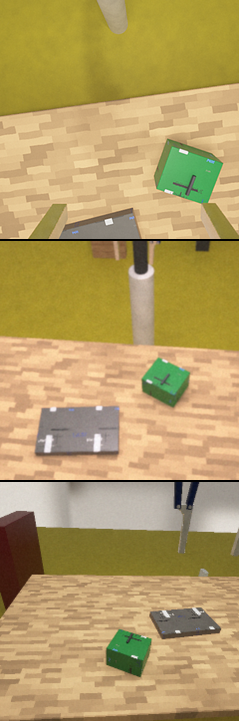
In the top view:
Where is the box seen at (182, 169) left-right relative to the gripper fingers, and how far?
[a] 3.6 inches left
[b] 3.6 inches right
[b]
Please find the distance between the driver bit and the gripper's fingertips.
[a] 12.4 inches
[b] 7.4 inches
[a]
